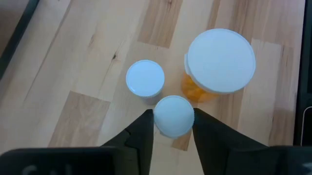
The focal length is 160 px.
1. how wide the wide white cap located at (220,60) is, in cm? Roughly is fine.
4
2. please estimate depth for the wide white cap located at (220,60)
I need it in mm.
102
